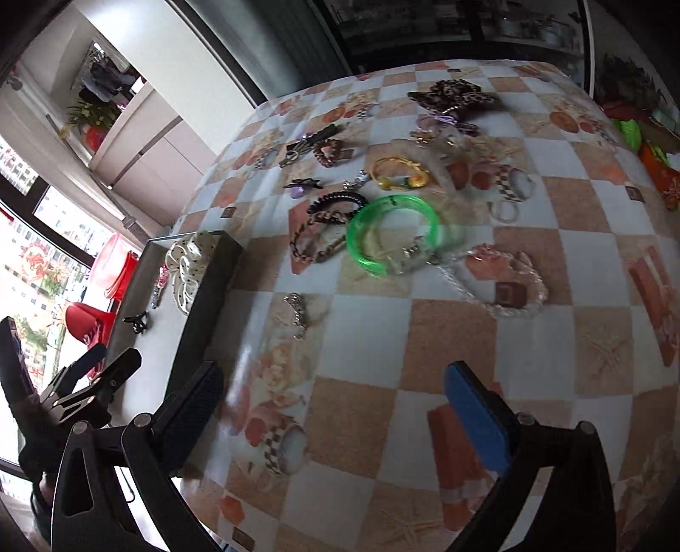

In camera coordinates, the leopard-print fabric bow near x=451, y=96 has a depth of 23.1 cm.
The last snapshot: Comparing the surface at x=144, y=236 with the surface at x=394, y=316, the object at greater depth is the surface at x=144, y=236.
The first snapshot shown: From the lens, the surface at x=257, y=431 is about 19.1 cm away.
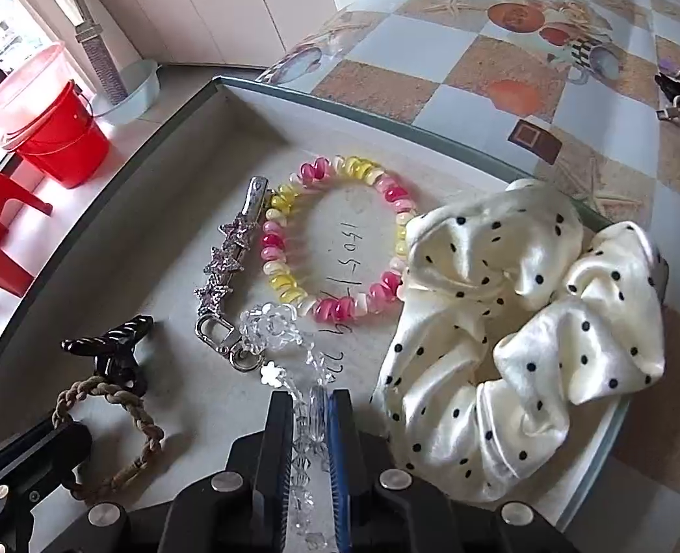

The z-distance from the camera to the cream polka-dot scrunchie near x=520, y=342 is 9.2 cm.
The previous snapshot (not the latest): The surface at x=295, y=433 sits 17.9 cm from the camera.
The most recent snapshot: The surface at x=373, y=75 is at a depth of 20.9 cm.
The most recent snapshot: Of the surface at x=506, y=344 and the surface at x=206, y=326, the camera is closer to the surface at x=506, y=344.
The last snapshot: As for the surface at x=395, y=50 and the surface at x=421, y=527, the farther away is the surface at x=395, y=50.
